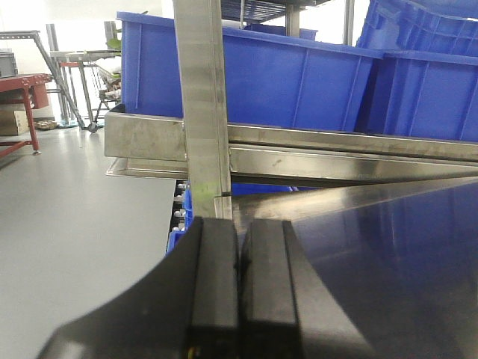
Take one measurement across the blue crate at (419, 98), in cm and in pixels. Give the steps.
True span ~ 14.3 cm
Edges: (416, 136), (423, 52)
Span in pixels = sqrt((423 - 416)**2 + (136 - 52)**2) = 84 px
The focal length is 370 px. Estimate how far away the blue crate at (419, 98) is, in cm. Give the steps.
Distance = focal length * true span / span in pixels = 370 * 14.3 / 84 = 63.0 cm
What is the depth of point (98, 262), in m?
1.69
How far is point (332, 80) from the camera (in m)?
0.66
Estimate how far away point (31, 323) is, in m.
1.33
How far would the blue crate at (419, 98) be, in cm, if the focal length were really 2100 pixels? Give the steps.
Distance = focal length * true span / span in pixels = 2100 * 14.3 / 84 = 357.5 cm
